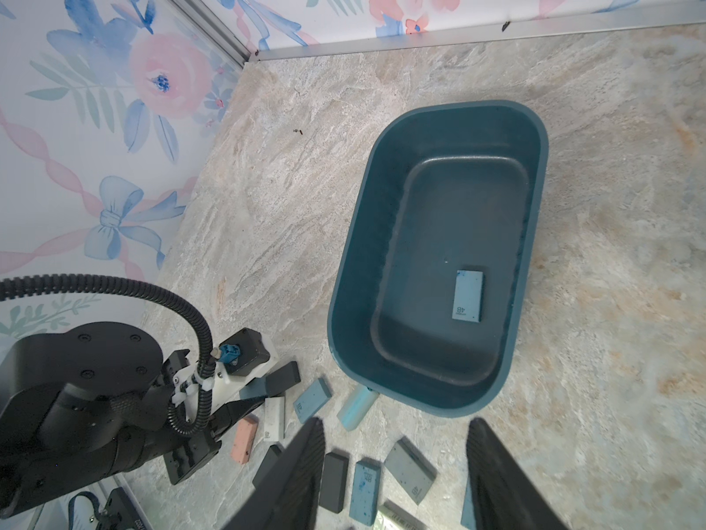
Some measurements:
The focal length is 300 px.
Input: do i go right to grab the pale grey block eraser at (471,278)?
Output: Yes.
Input: My fingers vs the light blue eraser at (315,396): how far apart, left to right? Tell me briefly.
Output: 0.093 m left, roughly.
Input: If we only count the gripper's forward direction, how far is the pale grey block eraser at (471,278) from the fingertips? Tell me briefly.
Output: Looks like 0.184 m.
Input: Say the depth of the light blue eraser at (315,396). Tell me briefly.
Output: 0.331 m or so.
